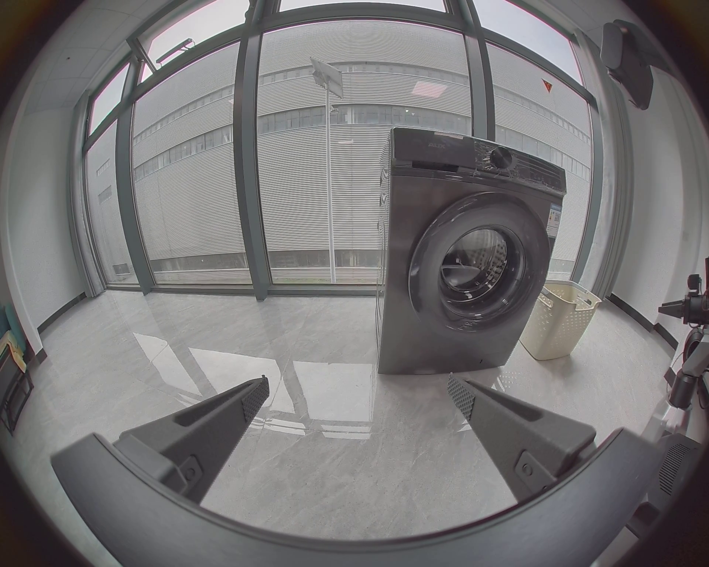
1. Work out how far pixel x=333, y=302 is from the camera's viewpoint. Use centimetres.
128.1 cm or so.
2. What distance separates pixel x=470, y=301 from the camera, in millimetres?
618 mm, roughly.
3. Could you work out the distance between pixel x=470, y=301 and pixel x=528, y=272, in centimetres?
Approximately 22.7 cm.
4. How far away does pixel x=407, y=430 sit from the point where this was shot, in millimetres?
Roughly 516 mm.
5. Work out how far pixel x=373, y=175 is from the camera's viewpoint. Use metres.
1.080 m.
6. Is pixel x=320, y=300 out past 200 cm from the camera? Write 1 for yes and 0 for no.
0
